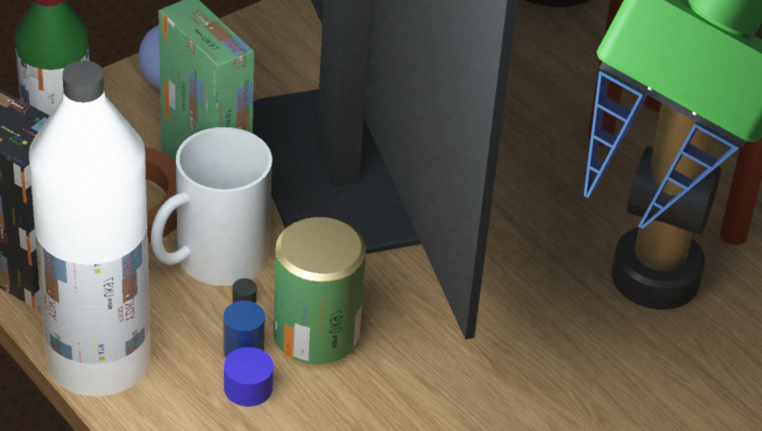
Camera distance of the box seen at x=201, y=74 (centimeters)? 181cm.
Camera distance of the cylinder seen at x=243, y=327 (centimeters)? 175cm.
Camera distance of the monitor seen at x=417, y=126 (centimeters)? 172cm.
Camera distance of pixel x=307, y=267 (centimeters)? 171cm.
Camera distance of the bottle seen at x=92, y=239 (centimeters)? 161cm.
Camera distance of pixel x=47, y=98 (centimeters)? 190cm.
I'm wondering how far the monitor seen at x=417, y=126 is from the cylinder seen at x=243, y=327. Report lengths in centimeters. 22cm.
